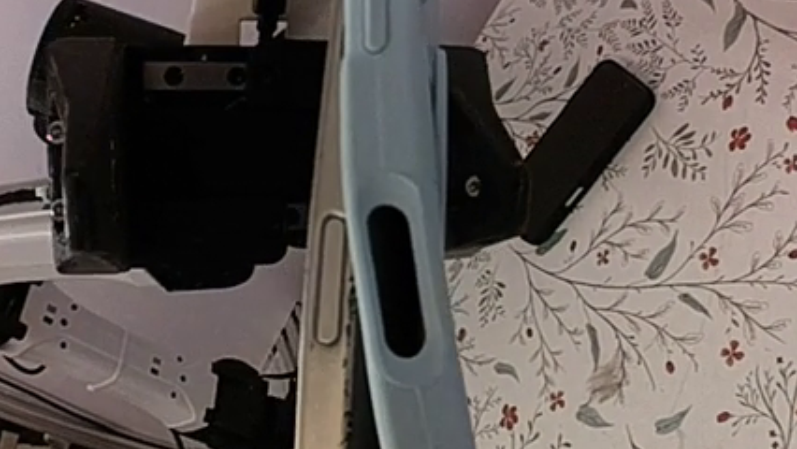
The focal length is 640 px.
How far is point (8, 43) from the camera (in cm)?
56.9
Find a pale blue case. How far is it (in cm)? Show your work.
Position in the image: (393, 62)
Edge pixels: (347, 214), (442, 206)
Size in the image = √((442 - 347)² + (214 - 206)²) = 95 px
Real size ≈ 1.2 cm
Distance = focal length · real size / size in the image = 640 · 1.2 / 95 = 8.1 cm
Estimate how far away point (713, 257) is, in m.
0.358
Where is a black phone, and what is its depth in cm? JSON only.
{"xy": [614, 103], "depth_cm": 47.0}
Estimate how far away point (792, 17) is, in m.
0.374
